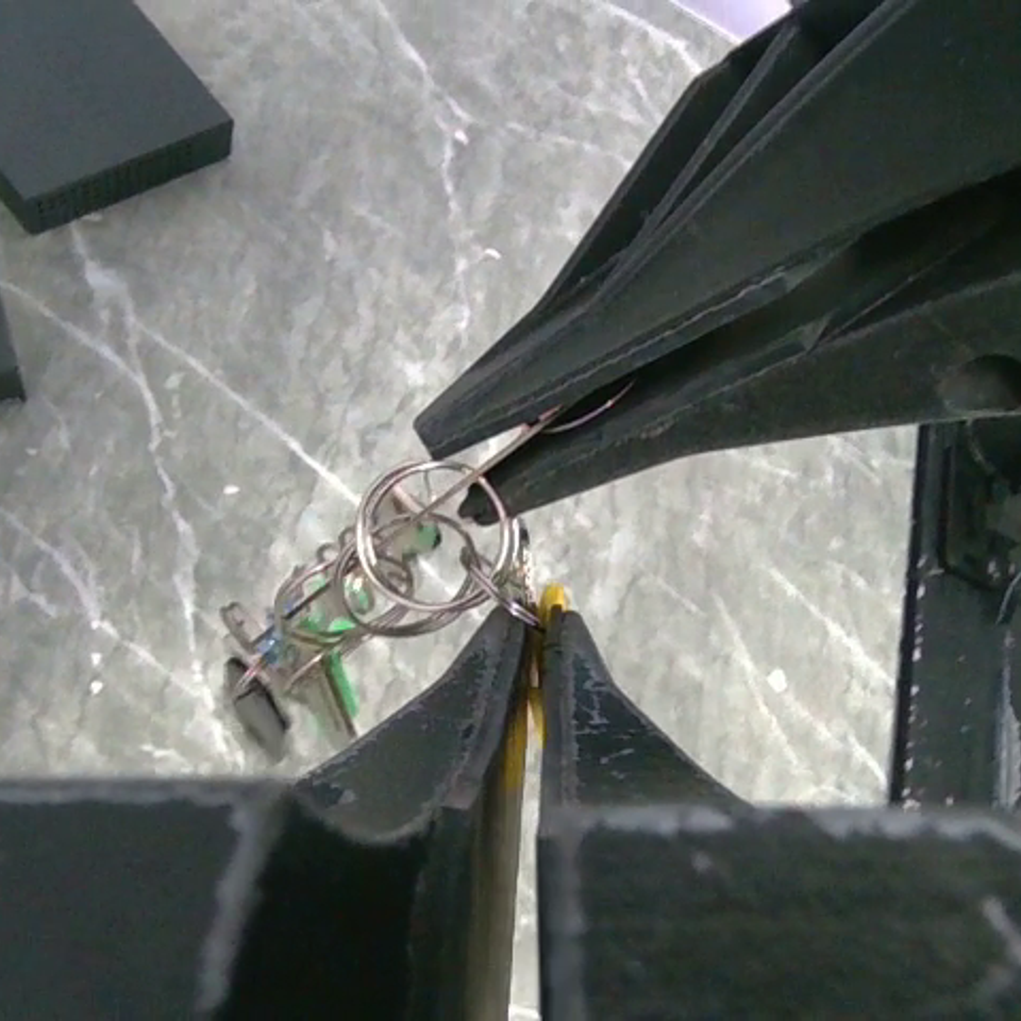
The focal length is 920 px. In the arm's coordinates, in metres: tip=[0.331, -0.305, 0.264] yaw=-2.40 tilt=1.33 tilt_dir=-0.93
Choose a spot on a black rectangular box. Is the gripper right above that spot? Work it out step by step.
Black rectangular box: pixel (52, 79)
Where the gripper would land: (331, 796)
Gap right in the image ≈ -0.157 m
Gap up in the image ≈ 0.283 m
Image right, in the arm's axes = (cos(yaw), sin(yaw)) = (cos(-2.40), sin(-2.40)) = (-0.737, -0.675)
Image up, in the arm's axes = (-sin(yaw), cos(yaw)) = (0.675, -0.737)
Move = gap right × image right + gap up × image up = -0.157 × (-0.737, -0.675) + 0.283 × (0.675, -0.737) = (0.307, -0.103) m
Goal = tip + move = (0.331, -0.305) + (0.307, -0.103) = (0.638, -0.408) m
Distance to move = √(0.307² + (-0.103)²) = 0.324 m
Lined up (within 0.02 m)? 0.324 ≥ 0.02, so no
